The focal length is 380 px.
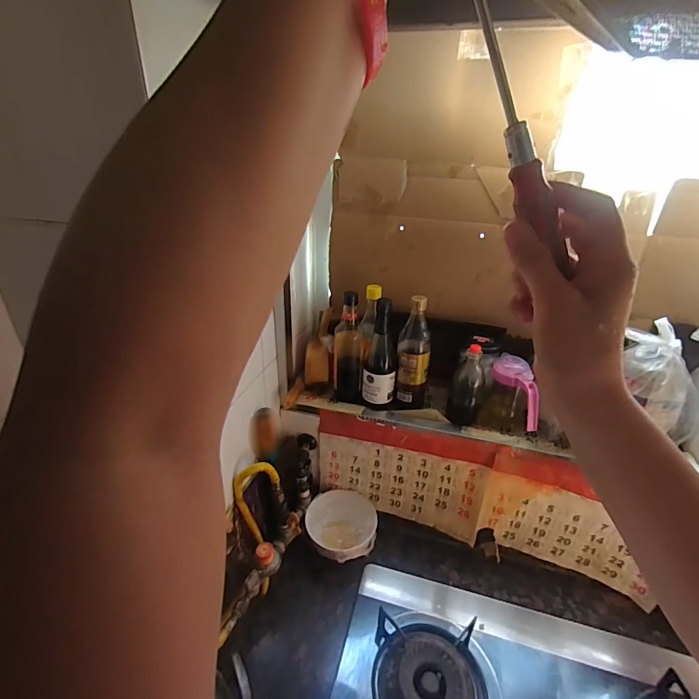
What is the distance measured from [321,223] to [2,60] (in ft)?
1.707

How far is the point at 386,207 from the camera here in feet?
2.553

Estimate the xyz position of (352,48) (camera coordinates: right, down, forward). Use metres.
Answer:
(0.001, -0.121, 0.154)

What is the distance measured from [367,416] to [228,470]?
0.286m

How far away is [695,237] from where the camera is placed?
0.707m

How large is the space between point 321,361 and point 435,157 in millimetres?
464

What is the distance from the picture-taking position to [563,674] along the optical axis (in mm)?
630

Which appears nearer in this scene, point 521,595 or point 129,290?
point 129,290

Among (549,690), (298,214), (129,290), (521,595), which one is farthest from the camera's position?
(521,595)

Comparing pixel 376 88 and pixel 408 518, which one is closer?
pixel 376 88

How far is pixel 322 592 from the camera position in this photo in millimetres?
738

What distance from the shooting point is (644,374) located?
2.231 feet

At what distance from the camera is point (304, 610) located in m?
0.708

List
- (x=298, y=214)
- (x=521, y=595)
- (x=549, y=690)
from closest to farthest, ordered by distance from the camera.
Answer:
(x=298, y=214) < (x=549, y=690) < (x=521, y=595)

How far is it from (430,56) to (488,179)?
0.225 metres

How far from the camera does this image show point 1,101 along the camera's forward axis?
437mm

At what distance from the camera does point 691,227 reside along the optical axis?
2.297ft

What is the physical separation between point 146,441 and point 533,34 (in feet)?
2.578

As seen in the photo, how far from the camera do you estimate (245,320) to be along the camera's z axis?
16.2 cm

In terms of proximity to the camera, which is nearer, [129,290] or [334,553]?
[129,290]

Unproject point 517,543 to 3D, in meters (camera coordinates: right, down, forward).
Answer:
(0.347, 0.398, 0.792)

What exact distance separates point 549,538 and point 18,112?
1.069m

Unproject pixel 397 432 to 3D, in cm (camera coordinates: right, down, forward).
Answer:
(9.6, 16.4, 76.6)
